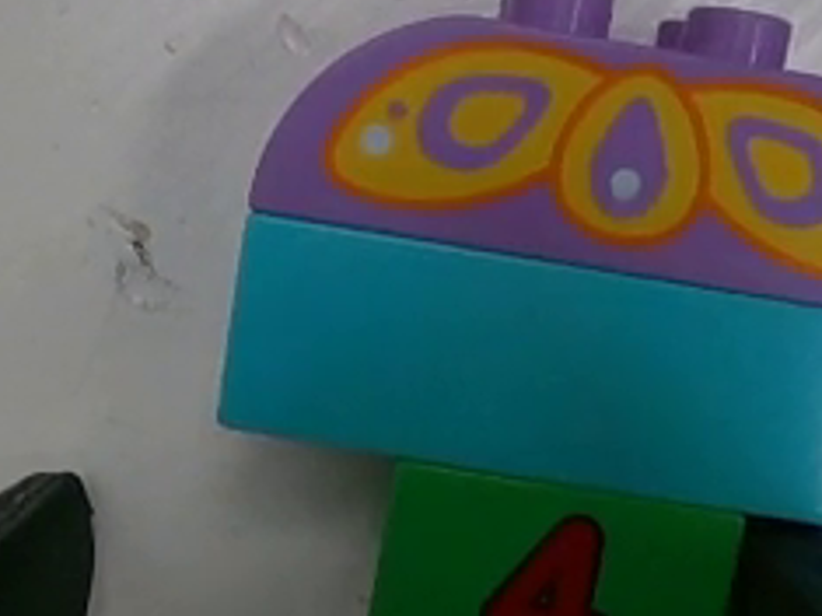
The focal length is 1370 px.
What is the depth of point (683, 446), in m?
0.116
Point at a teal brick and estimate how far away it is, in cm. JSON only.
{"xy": [582, 372], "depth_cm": 11.5}
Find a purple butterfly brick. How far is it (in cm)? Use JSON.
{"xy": [627, 152], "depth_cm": 11.3}
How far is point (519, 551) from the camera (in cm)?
12.0
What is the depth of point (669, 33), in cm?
12.8
